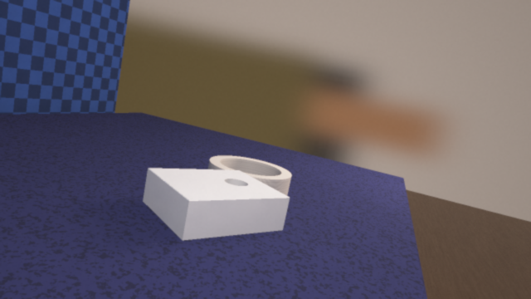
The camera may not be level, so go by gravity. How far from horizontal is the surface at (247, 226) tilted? 90°.
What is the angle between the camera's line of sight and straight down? 81°.
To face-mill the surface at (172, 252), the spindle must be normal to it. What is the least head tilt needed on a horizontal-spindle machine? 90°.
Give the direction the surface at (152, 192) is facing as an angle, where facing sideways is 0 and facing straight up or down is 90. 0°.
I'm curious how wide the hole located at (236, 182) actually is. 2.2 cm.
